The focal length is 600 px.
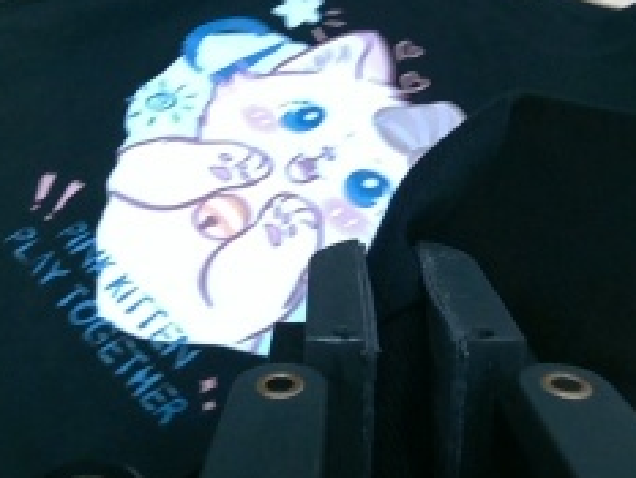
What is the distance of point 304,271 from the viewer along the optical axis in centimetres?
23.9

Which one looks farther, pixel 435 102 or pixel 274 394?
pixel 435 102

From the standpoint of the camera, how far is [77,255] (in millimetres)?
240

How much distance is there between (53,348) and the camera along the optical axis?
21.9 cm

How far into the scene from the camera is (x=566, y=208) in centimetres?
17.2

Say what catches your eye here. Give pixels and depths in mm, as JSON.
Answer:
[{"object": "folded-over sleeve", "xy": [577, 222], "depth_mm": 174}]

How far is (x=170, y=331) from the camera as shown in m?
0.223

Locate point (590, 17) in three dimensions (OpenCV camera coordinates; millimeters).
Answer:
(153, -124, 329)

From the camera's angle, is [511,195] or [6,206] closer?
[511,195]

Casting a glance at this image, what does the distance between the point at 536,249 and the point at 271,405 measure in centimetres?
12.6

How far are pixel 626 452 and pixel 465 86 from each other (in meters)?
0.267

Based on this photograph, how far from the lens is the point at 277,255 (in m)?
0.243

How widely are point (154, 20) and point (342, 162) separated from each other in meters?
0.136

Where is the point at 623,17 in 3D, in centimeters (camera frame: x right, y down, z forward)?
(16.9, -12.3, 32.4)

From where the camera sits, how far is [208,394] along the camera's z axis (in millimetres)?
209

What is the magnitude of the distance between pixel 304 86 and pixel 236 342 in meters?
0.139

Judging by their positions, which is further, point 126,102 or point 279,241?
point 126,102

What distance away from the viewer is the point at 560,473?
0.185 ft
